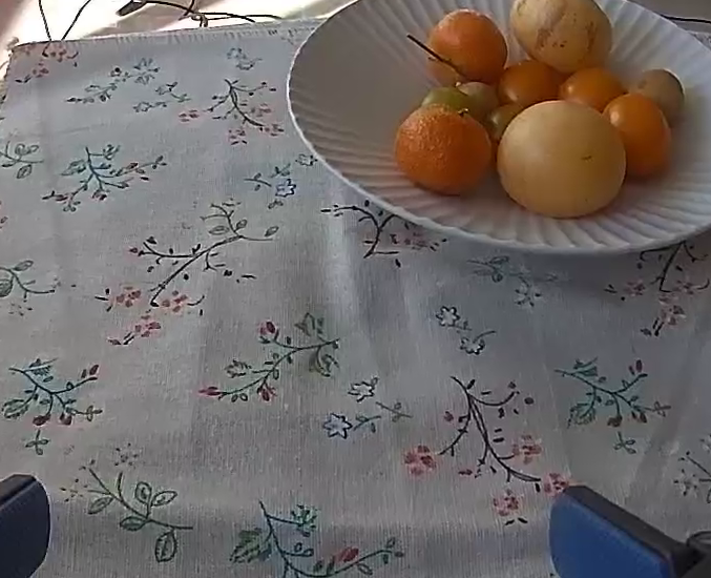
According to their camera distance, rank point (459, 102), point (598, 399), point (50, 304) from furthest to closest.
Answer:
point (459, 102)
point (50, 304)
point (598, 399)

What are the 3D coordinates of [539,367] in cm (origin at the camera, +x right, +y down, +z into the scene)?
(6.6, 2.7, 27.3)

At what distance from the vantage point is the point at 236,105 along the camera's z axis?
37.5cm

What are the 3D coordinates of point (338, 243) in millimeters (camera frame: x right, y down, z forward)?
(-7, -18, 312)

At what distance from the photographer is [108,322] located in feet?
0.942

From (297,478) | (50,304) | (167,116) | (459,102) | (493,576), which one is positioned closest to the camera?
(493,576)

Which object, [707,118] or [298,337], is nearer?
[298,337]

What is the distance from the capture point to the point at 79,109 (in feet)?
1.255

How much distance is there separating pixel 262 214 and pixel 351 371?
0.088m

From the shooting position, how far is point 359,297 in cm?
29.3

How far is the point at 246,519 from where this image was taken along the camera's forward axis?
23.0 cm

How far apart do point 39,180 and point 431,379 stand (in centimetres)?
20.9

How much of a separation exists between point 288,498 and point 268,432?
2.6cm

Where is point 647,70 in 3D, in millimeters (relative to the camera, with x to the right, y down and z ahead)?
(133, -98, 327)

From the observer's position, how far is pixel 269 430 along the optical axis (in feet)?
0.828

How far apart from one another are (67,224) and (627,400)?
0.787 ft

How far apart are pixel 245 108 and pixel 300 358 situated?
0.502 feet

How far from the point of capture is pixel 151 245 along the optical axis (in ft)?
1.031

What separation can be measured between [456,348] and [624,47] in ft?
0.644

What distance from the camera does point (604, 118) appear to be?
0.949 feet

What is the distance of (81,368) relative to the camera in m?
0.271

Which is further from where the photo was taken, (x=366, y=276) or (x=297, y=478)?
(x=366, y=276)
